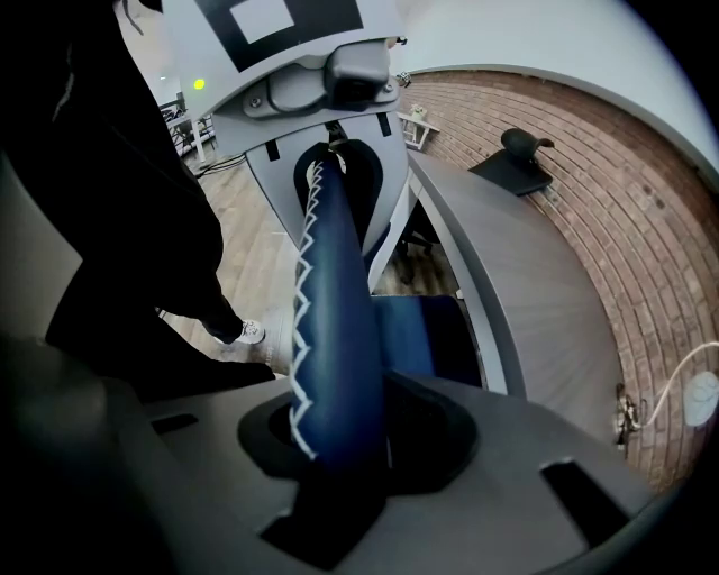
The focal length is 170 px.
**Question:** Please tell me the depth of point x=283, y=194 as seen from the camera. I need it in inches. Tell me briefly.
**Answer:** Roughly 3.7 inches from the viewpoint.

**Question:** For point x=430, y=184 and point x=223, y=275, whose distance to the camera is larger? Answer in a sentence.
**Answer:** Point x=223, y=275 is more distant.

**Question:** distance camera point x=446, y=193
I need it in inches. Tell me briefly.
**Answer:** Around 10.0 inches.

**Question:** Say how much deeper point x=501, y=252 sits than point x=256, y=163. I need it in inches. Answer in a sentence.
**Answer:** It's 4.8 inches farther away.

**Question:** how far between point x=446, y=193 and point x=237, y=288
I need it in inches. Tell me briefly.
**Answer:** Around 40.4 inches, point to point.

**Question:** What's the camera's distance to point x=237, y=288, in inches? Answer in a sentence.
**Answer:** That's 32.8 inches.

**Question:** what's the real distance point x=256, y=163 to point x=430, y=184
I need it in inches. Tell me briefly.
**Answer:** roughly 11.6 inches

